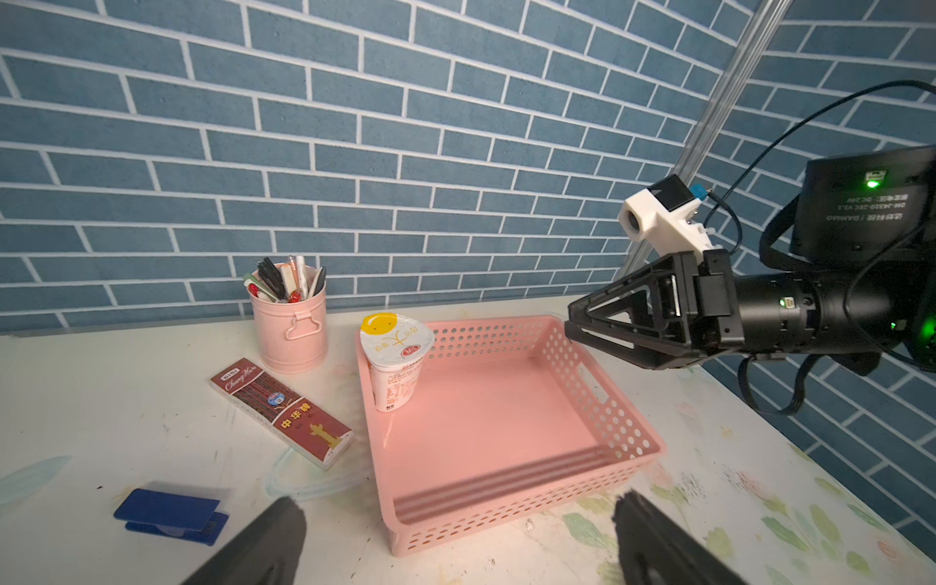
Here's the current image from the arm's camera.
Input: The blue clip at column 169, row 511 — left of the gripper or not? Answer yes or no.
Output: yes
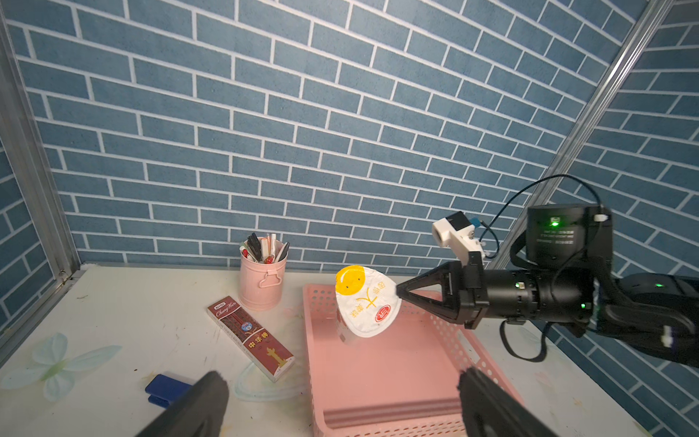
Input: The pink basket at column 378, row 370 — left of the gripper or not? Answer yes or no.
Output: no
